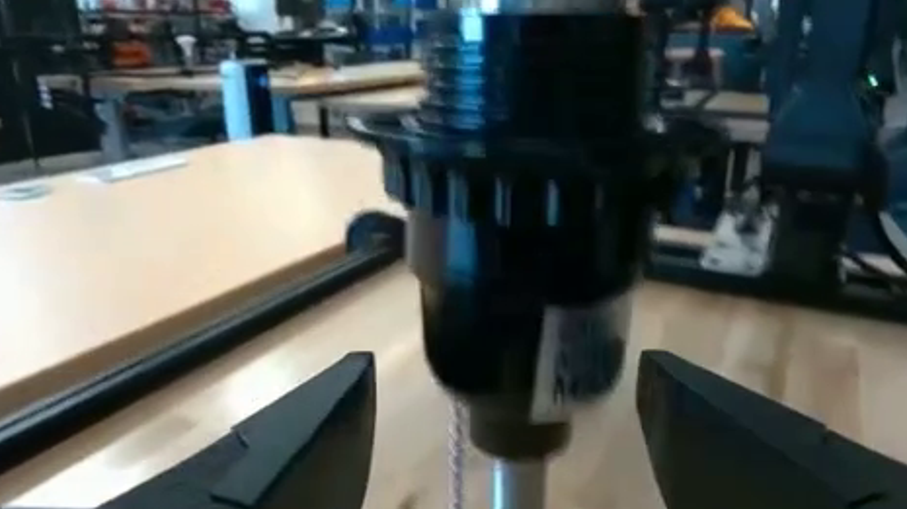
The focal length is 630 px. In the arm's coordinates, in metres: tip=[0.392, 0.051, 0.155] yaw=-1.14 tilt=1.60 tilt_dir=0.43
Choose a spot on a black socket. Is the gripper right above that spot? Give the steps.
Black socket: pixel (531, 246)
Going straight down, the gripper lands at: (517, 380)
Gap right in the picture ≈ 0.000 m
Gap up in the picture ≈ -0.011 m (as if seen from straight overhead; perspective puts the point's pixel above the landing spot)
Picture right, in the arm's axes = (cos(yaw), sin(yaw)) = (cos(-1.14), sin(-1.14)) = (0.418, -0.909)
Picture up, in the arm's axes = (-sin(yaw), cos(yaw)) = (0.909, 0.418)
Move = gap right × picture right + gap up × picture up = 0.000 × (0.418, -0.909) + (-0.011) × (0.909, 0.418) = (-0.010, -0.005) m
New position = tip + move = (0.392, 0.051) + (-0.010, -0.005) = (0.382, 0.046) m
Distance to move = √((-0.010)² + (-0.005)²) = 0.011 m
Lined up (within 0.02 m)? 0.011 < 0.02, so yes
